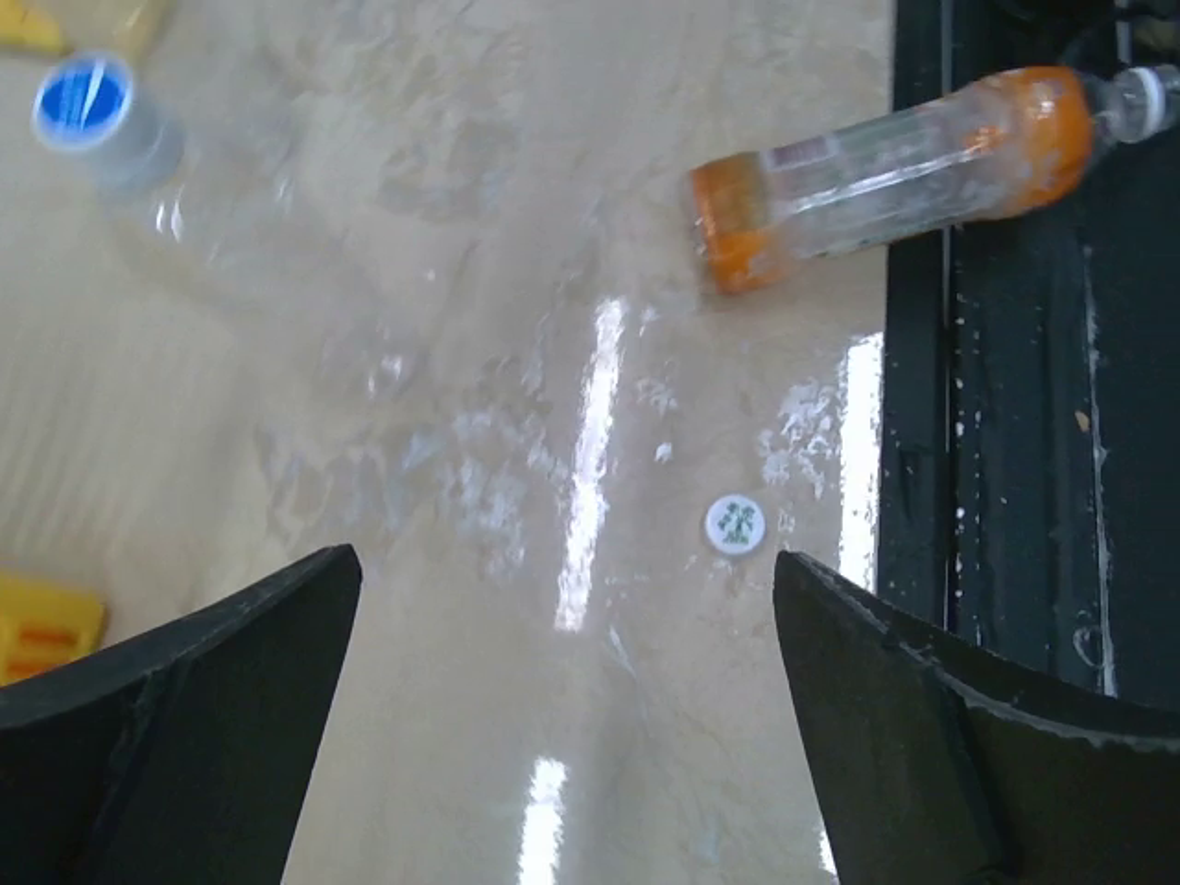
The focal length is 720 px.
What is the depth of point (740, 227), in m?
0.337
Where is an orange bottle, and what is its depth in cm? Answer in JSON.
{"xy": [1009, 142], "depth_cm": 30.6}
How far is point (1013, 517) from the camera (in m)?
0.336
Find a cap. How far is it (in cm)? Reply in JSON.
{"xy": [96, 118], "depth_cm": 20.6}
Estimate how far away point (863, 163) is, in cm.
32.3
